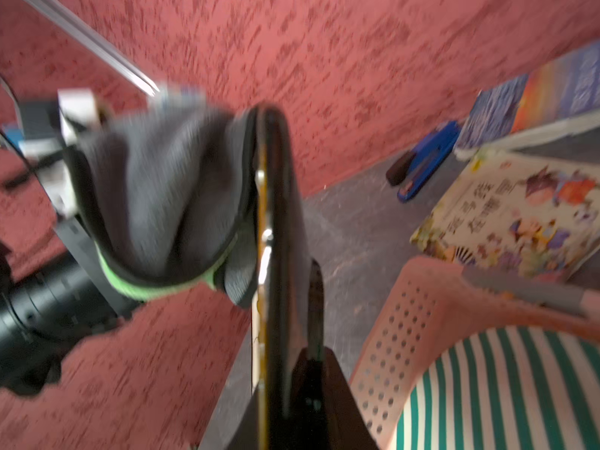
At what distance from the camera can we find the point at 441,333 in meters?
0.297

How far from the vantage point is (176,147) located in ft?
0.411

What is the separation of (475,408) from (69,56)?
1039 millimetres

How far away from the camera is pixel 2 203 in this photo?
0.539 m

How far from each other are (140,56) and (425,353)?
0.895 metres

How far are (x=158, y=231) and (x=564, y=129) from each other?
442mm

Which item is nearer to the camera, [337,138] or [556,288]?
[556,288]

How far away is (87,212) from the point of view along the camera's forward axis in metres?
0.114

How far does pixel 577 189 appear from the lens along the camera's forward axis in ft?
0.879

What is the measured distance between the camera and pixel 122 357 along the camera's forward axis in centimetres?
60.4

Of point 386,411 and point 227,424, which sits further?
point 227,424

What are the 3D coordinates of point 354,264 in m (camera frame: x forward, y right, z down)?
(0.503, 0.107, 0.071)

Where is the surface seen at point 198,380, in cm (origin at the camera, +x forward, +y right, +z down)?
(68.3, -27.2, 38.9)

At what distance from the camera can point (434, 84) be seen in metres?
0.469

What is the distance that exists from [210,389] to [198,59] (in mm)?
803

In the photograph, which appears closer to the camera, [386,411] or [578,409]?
[578,409]

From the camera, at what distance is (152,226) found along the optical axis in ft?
0.395

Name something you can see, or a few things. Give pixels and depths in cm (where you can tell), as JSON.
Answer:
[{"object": "plate", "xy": [273, 233]}, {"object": "cloth", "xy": [164, 210], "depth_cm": 12.1}]
